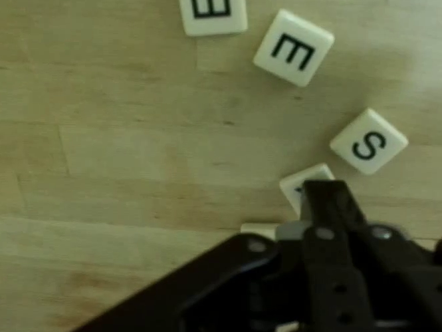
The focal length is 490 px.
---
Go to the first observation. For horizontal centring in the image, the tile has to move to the left.
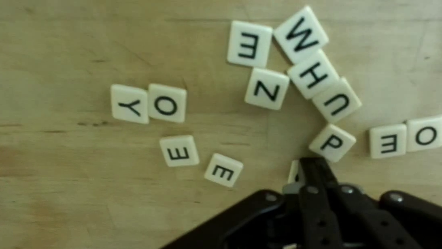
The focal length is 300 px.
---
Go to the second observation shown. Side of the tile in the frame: right.
